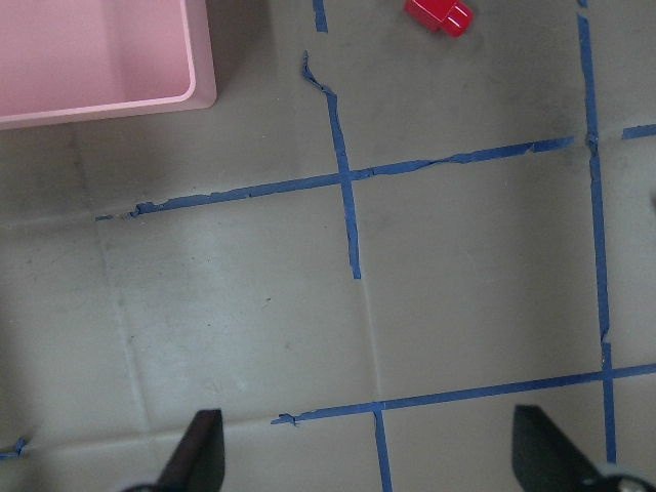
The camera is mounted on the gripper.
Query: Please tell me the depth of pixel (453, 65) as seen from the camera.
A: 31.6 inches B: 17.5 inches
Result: B: 17.5 inches
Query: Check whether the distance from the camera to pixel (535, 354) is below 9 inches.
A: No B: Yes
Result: A: No
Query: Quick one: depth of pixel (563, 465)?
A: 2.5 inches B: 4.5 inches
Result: B: 4.5 inches
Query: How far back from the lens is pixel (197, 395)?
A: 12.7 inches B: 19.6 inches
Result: B: 19.6 inches
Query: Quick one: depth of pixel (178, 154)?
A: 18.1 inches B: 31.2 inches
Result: A: 18.1 inches
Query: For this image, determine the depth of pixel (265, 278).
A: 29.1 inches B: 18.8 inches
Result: B: 18.8 inches
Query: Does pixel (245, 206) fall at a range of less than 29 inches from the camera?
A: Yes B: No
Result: A: Yes
